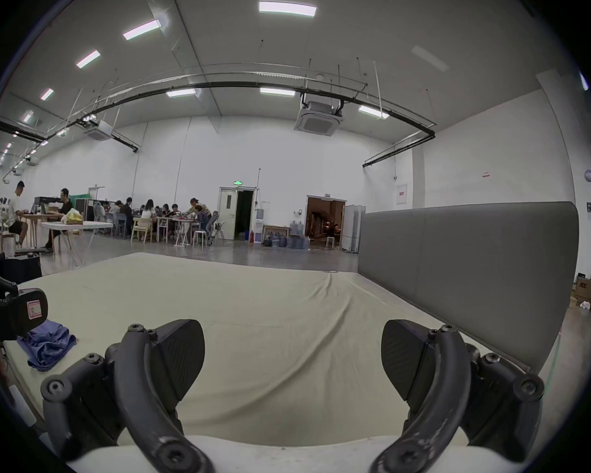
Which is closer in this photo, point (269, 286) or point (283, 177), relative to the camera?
point (269, 286)

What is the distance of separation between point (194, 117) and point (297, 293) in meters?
8.908

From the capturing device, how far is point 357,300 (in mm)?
911

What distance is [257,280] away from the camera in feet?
3.673

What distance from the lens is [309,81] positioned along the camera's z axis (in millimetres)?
4240

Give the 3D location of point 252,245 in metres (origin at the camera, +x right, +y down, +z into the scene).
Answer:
(-1.513, 0.333, 6.502)

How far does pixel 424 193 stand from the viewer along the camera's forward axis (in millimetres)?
6751

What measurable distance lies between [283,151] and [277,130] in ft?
3.218

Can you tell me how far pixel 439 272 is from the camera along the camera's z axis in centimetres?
66.5

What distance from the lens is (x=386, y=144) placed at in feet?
25.321

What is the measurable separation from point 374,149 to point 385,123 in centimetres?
161.1

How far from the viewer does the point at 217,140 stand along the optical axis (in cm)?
663.2

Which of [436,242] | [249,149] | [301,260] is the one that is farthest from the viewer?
[249,149]

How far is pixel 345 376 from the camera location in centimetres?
37.0

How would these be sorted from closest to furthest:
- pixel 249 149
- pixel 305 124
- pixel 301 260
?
pixel 305 124 < pixel 301 260 < pixel 249 149

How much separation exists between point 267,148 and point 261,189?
174.4 centimetres

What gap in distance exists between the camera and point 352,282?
1217 millimetres

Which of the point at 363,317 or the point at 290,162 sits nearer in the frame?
the point at 363,317

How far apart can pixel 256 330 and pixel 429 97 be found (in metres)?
6.949

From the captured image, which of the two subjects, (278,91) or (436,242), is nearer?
(436,242)

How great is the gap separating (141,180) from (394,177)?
11.790 m

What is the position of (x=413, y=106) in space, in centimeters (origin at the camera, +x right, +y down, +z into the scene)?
(391.7, -425.8, 435.3)

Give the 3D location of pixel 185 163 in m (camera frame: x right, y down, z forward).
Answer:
(-4.576, -3.049, 6.500)
